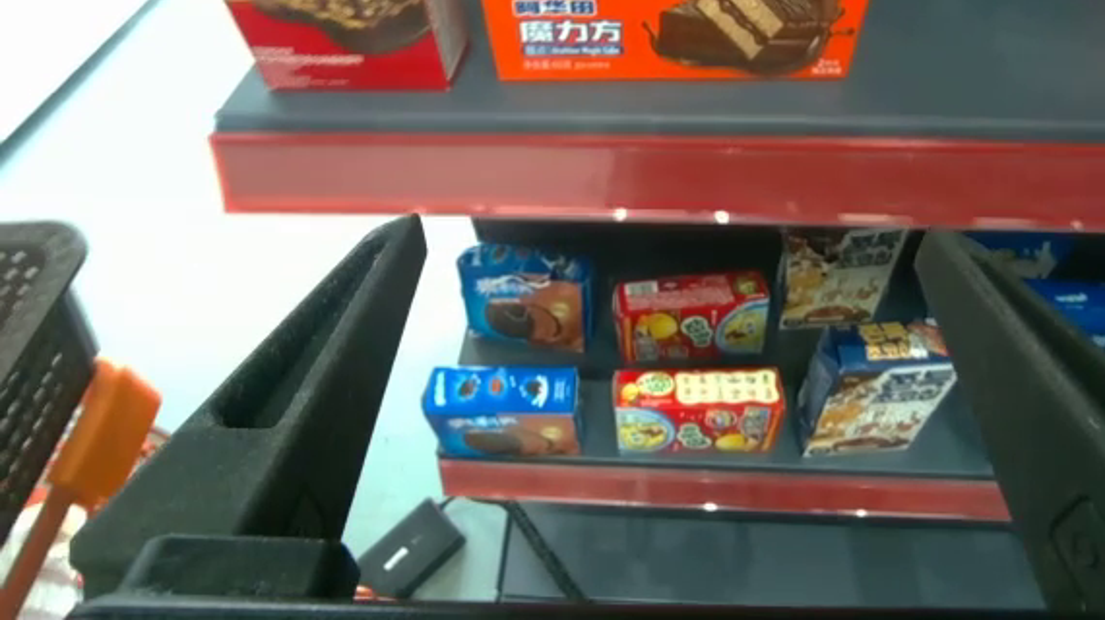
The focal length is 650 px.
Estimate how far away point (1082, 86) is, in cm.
31.0
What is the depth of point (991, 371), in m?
0.102
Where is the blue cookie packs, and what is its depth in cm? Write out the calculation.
Pixel: (501, 405)
Endpoints: (423, 411), (576, 411)
Size in the image = 576 - 423 = 153 px
True size ~ 13.2 cm
Distance from the camera = focal length * true size / size in the image = 650 * 13.2 / 153 = 56.1 cm
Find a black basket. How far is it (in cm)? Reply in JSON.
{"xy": [35, 369], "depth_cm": 31.3}
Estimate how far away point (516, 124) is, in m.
0.294
